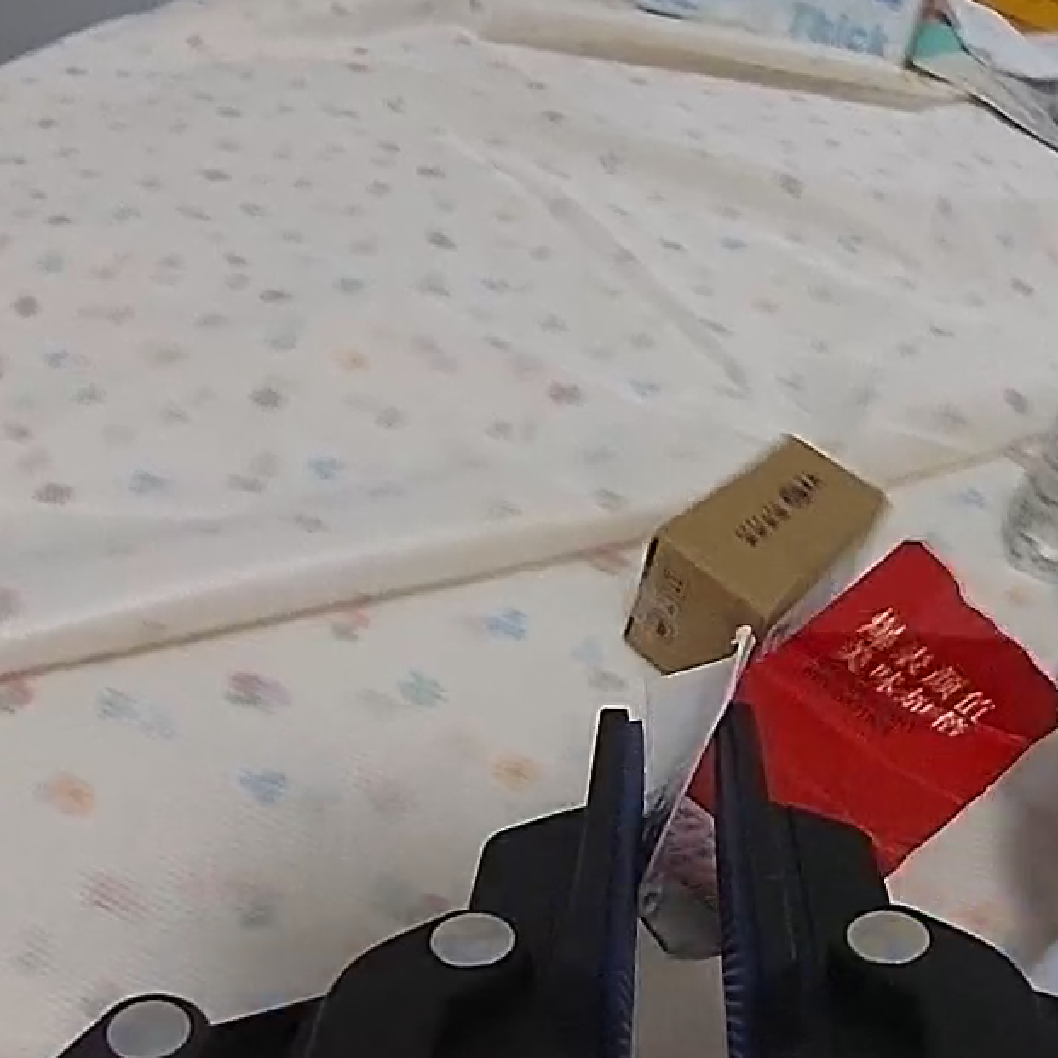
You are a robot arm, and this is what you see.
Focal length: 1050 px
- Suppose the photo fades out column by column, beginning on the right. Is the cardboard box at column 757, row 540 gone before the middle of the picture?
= yes
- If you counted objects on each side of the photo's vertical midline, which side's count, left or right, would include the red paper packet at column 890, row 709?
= right
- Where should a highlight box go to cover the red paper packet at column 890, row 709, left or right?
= right
